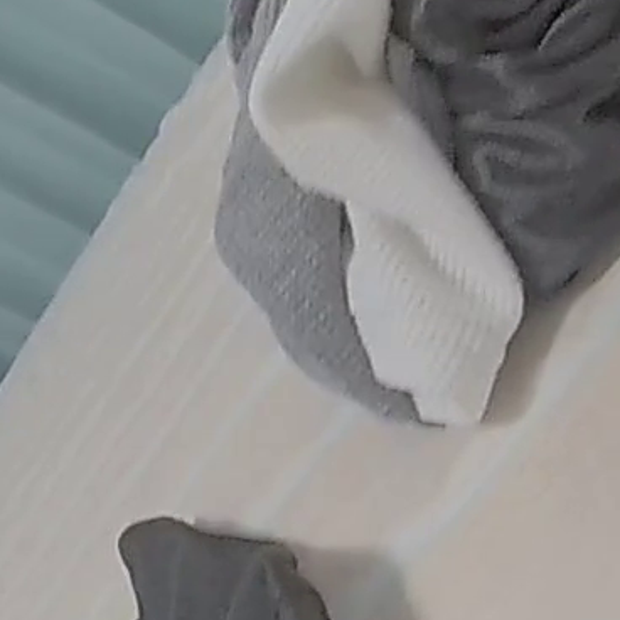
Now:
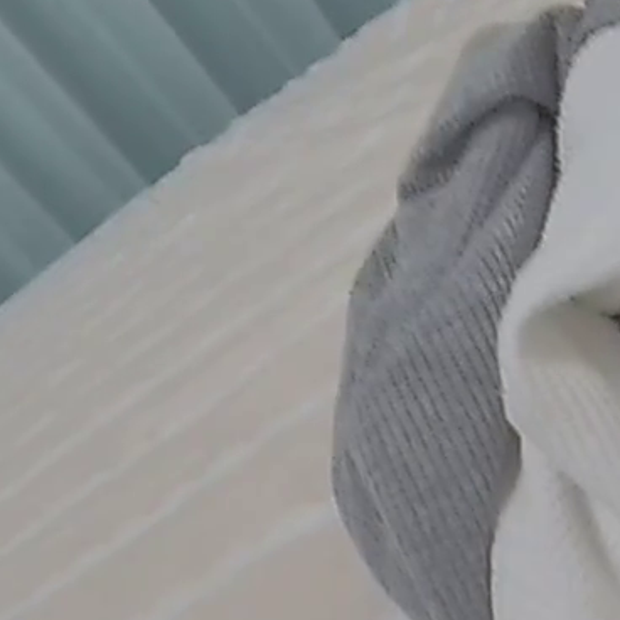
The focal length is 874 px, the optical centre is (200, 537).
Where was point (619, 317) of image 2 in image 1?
[370, 72]
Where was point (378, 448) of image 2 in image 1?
[240, 253]
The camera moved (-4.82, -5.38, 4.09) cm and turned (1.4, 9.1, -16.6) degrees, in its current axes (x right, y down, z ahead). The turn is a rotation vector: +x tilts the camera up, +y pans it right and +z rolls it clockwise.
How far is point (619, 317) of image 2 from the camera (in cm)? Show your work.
Match in image 1: (370, 72)
Lens distortion: too large to triangulate
Estimated depth: about 17.4 cm
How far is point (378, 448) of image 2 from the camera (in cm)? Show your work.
Match in image 1: (240, 253)
Lens distortion: too large to triangulate
Estimated depth: about 20.9 cm
